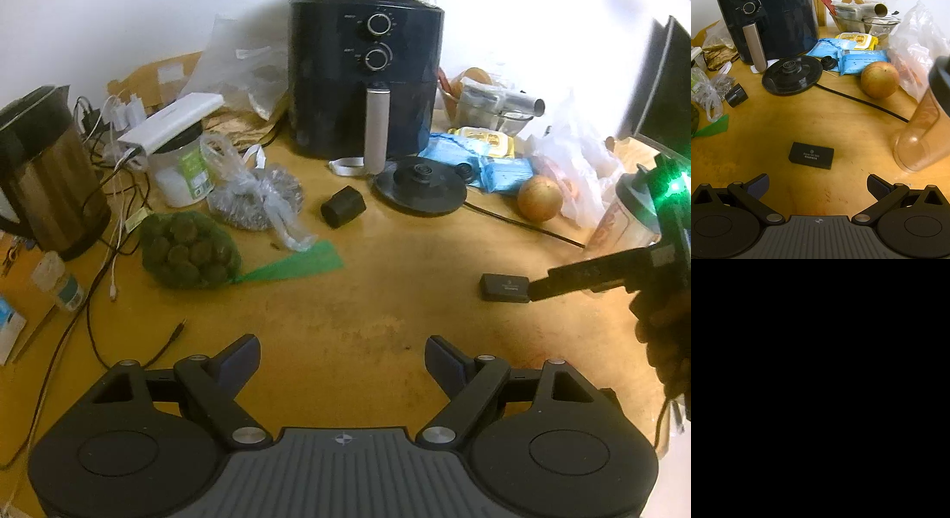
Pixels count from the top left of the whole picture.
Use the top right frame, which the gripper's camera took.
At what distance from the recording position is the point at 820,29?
50.6cm

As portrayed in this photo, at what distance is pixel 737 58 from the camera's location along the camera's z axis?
46.1cm

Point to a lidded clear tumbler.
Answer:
(939, 111)

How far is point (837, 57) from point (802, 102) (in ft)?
0.469

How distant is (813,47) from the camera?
397 millimetres

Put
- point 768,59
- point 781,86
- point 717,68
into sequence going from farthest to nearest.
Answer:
1. point 717,68
2. point 768,59
3. point 781,86

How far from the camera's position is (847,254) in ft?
0.118

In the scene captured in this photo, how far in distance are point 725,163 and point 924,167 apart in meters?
0.357

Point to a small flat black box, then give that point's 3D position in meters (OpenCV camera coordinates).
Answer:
(811, 155), at (-0.014, 0.041, 0.232)

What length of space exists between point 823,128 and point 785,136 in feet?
0.236

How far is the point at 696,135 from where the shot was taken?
0.295 m

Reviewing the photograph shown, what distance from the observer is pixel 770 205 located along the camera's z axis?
0.210 metres

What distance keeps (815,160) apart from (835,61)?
25.0 cm

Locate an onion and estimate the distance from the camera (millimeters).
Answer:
(880,79), 250 millimeters

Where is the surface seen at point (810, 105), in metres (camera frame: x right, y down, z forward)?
(-0.019, -0.049, 0.302)

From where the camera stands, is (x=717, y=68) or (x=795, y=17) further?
(x=717, y=68)

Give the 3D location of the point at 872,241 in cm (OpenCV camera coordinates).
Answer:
(1.9, 4.0, 4.1)

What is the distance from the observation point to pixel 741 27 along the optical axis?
28.1 centimetres

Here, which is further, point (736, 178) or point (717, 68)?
point (717, 68)

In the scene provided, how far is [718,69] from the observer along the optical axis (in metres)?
0.449
